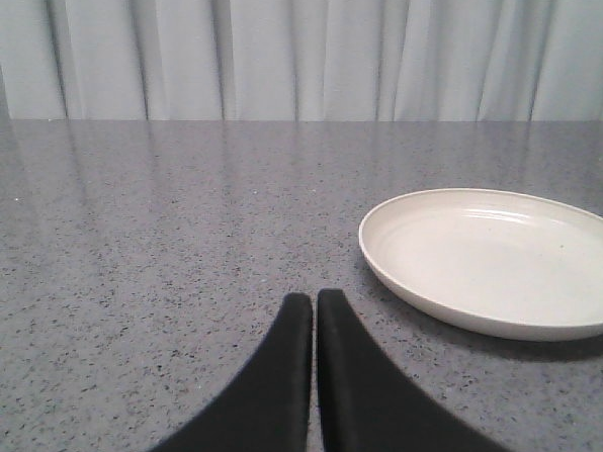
[INFO] the cream plate at 505,255 forward offset from the gripper tips along the tool axis: 22.9 cm
[INFO] the cream plate at 505,255 horizontal side vs hand: right
